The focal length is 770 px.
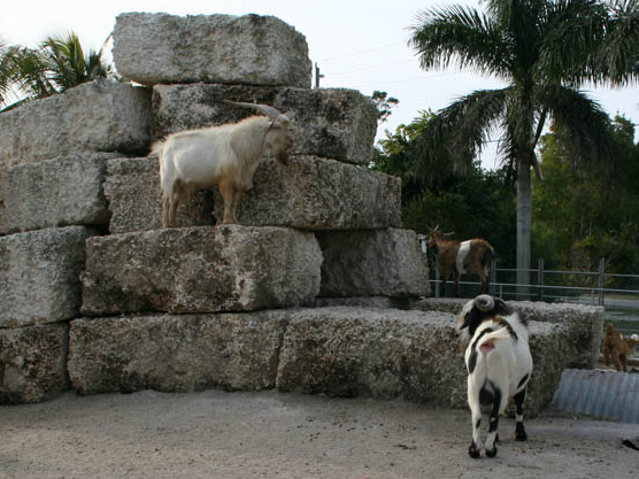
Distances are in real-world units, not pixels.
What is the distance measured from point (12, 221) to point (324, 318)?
387 centimetres

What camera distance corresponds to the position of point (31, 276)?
25.1 ft

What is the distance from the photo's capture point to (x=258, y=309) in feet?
24.2

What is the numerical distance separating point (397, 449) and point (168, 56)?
4872 mm

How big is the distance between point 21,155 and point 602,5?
50.0 feet

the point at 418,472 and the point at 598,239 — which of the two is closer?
the point at 418,472

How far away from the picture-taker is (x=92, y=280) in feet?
25.2

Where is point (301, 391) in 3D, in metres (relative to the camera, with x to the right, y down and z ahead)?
(-0.17, 1.41, 7.14)

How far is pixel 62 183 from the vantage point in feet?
26.7

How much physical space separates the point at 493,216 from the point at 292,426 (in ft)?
65.3

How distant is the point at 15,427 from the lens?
6636mm

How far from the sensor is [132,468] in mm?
5287

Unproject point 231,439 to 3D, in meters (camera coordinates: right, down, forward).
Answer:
(-0.69, 1.56, 5.98)

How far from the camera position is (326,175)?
25.1ft

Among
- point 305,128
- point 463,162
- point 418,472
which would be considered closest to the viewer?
point 418,472

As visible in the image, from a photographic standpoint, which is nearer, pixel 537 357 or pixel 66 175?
pixel 537 357

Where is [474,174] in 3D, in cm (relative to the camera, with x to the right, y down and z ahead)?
(464, -197, 2338)

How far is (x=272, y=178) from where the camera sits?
7649mm

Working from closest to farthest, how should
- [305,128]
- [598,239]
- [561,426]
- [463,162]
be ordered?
[561,426] → [305,128] → [463,162] → [598,239]

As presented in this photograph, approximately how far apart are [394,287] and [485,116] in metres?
11.7

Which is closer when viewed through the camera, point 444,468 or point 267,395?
point 444,468

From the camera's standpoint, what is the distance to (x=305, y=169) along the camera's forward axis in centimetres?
758

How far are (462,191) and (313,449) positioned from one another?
19593mm
